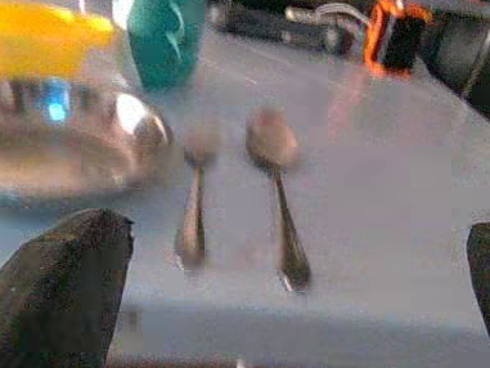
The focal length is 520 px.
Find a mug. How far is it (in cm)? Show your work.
Position in the image: (158, 8)
Edges: (117, 25), (202, 35)
Span in the image = sqrt((202 - 117)**2 + (35 - 25)**2) = 86 px
Real span ~ 7.2 cm
Depth = focal length * real span / span in the image = 520 * 7.2 / 86 = 43.5 cm
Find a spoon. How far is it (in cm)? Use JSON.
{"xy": [273, 144], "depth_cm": 38.0}
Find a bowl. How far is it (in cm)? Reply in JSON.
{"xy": [18, 140], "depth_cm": 33.3}
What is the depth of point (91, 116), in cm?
36.2
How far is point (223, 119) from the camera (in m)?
0.433
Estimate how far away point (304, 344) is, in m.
0.247
